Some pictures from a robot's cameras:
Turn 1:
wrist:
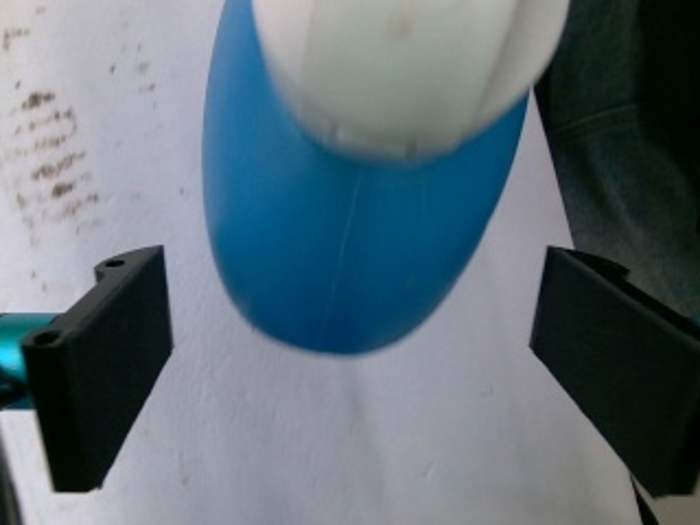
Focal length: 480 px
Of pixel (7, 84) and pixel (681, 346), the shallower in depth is pixel (681, 346).
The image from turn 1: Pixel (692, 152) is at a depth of thirty-one centimetres.
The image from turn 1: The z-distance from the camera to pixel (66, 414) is seven centimetres.
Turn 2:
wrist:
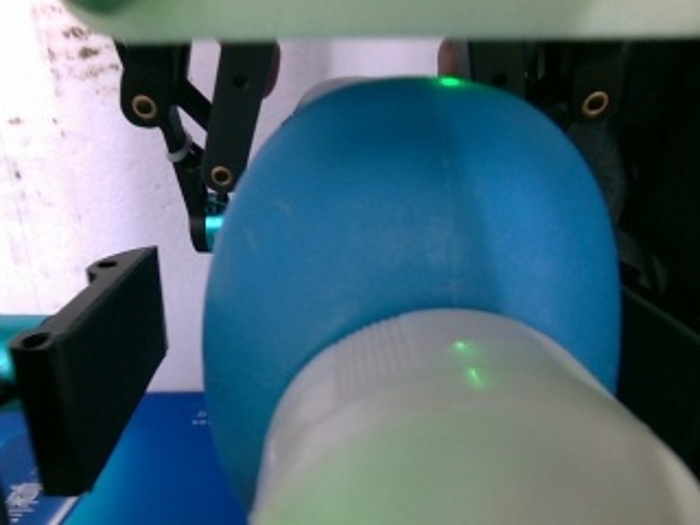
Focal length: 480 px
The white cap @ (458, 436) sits four centimetres from the camera.
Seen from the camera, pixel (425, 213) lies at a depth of seven centimetres.
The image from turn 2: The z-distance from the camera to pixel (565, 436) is four centimetres.
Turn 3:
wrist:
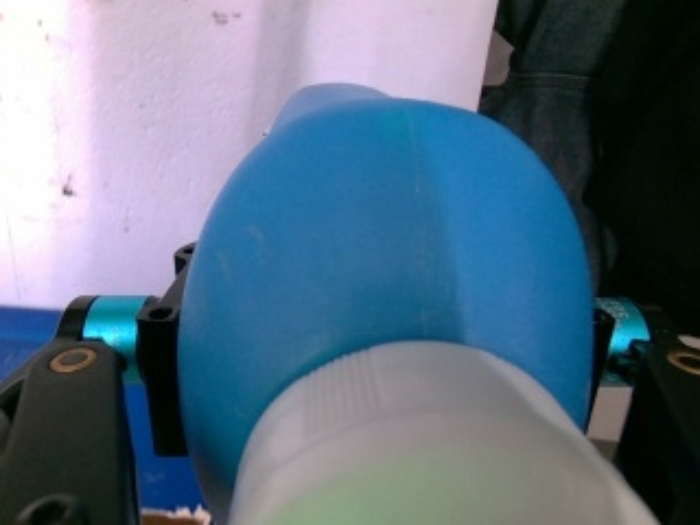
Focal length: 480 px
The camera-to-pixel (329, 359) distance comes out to seven centimetres.
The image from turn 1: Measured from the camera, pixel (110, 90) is twenty-two centimetres away.
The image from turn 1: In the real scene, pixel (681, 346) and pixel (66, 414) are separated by nine centimetres, point to point.
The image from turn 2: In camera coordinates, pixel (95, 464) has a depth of eight centimetres.
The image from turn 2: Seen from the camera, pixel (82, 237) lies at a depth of twenty-nine centimetres.
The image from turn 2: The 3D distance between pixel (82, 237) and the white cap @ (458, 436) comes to thirty centimetres.
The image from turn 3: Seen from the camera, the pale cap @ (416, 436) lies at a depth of five centimetres.
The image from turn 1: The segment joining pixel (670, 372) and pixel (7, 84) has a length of twenty-eight centimetres.
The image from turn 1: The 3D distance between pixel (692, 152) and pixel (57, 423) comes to thirty-six centimetres.
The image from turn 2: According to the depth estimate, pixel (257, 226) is seven centimetres from the camera.
